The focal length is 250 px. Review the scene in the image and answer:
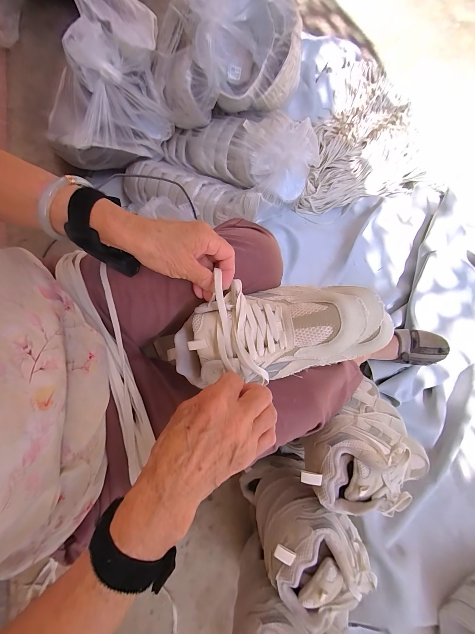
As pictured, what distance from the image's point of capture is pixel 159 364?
384mm

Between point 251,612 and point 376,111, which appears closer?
point 251,612

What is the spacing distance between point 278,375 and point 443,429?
0.641 meters

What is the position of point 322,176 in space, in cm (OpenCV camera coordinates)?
(25.6, -43.7, 74.5)

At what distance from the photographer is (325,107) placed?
83.2 centimetres

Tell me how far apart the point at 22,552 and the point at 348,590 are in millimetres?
431

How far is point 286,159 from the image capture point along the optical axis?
552 millimetres

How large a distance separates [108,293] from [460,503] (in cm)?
95.4

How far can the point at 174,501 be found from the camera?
0.636 ft

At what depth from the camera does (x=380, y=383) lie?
65.7cm

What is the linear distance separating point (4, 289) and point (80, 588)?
24.3 centimetres

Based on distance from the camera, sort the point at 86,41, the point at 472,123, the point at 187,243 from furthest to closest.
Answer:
the point at 472,123 → the point at 86,41 → the point at 187,243

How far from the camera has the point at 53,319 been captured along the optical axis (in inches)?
9.87

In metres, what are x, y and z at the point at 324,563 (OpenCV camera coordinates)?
(0.124, 0.354, 0.389)

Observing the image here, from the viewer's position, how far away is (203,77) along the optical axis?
0.502 metres

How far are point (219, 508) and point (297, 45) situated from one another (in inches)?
43.52

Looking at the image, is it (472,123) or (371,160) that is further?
(472,123)

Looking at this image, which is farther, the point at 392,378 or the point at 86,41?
the point at 392,378

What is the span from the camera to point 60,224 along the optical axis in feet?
0.756

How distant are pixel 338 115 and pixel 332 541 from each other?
3.788 ft

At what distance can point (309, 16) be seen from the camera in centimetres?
96.6

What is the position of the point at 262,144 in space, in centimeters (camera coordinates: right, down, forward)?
(5.6, -42.2, 57.5)

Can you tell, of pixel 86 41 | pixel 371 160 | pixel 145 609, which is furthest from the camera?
pixel 371 160
